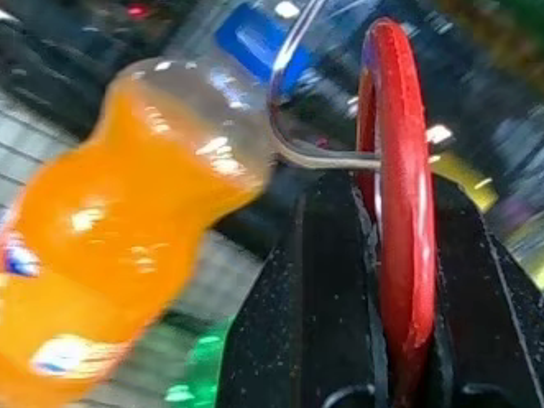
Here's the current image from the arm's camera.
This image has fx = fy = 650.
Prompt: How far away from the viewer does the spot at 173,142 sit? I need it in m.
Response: 0.210 meters

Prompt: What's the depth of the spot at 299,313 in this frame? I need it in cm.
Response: 6.4 centimeters

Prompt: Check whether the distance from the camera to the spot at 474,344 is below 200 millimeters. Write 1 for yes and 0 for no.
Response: 1

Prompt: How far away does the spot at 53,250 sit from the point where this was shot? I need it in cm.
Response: 22.5 centimeters

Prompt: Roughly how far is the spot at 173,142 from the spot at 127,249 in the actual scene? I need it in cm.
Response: 3.8 centimeters

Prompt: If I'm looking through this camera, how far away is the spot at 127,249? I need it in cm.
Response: 21.8 centimeters

